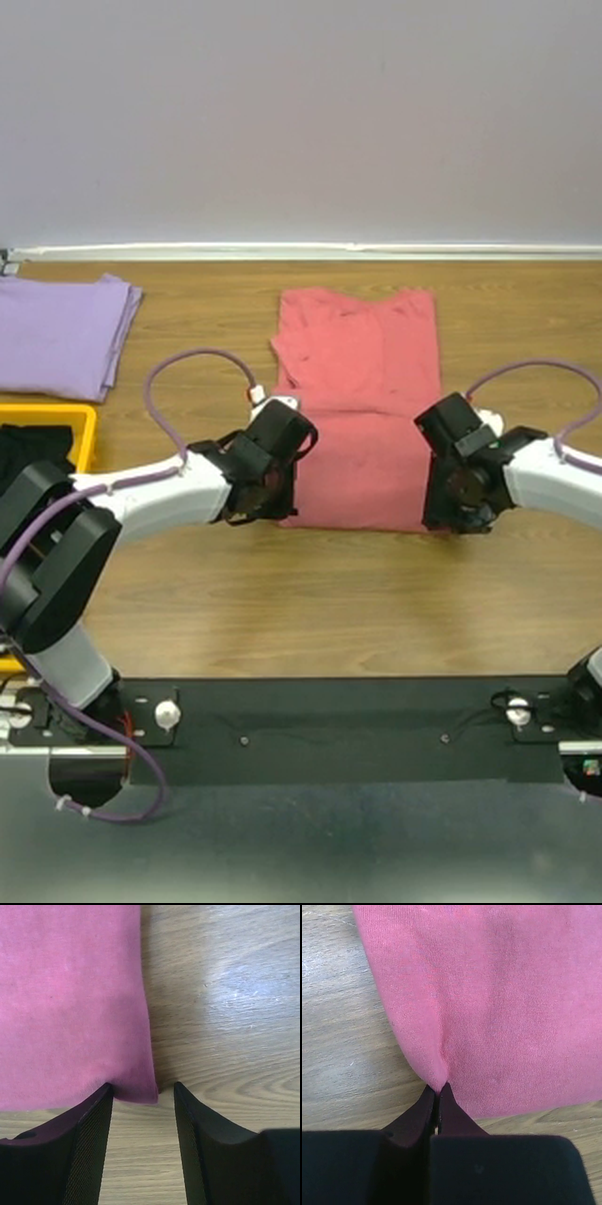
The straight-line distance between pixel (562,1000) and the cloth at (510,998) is 3.2 centimeters.
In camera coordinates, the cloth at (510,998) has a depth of 13.8 centimeters.
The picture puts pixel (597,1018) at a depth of 14.9 centimeters.
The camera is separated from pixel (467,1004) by 13.6 centimeters.
